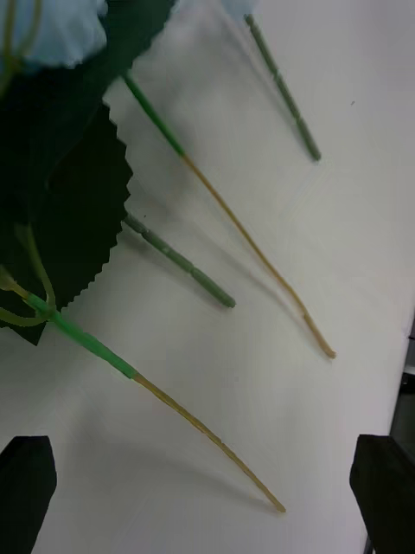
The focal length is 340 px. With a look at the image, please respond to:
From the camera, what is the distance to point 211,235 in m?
0.192

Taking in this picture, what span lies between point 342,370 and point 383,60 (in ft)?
0.955

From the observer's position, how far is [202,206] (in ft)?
0.629

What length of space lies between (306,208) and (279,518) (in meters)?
0.191

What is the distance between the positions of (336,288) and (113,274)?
15.6 centimetres

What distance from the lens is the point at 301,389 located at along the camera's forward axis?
0.209 meters

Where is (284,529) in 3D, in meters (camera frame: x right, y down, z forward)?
(0.044, 0.142, 0.189)

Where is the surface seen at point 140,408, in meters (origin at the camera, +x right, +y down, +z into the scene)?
(-0.031, 0.061, 0.158)

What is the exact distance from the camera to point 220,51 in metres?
0.215

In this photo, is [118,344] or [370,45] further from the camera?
[370,45]

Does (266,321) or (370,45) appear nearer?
(266,321)

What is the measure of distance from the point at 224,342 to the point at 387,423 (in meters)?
0.154

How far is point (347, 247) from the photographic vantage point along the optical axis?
25.0 centimetres

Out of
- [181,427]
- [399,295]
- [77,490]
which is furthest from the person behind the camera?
[399,295]

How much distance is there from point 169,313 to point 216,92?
0.140 m

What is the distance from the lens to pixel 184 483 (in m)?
0.164

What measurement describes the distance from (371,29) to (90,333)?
14.42 inches

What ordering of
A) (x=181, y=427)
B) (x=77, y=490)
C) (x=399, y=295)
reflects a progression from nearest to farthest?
(x=77, y=490)
(x=181, y=427)
(x=399, y=295)

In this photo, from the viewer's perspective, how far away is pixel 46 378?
0.141 metres

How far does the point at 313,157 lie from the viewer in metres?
0.245

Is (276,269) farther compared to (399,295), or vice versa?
(399,295)

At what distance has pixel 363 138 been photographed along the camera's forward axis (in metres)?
0.281

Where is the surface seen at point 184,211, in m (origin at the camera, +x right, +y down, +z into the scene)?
(-0.011, -0.036, 0.185)
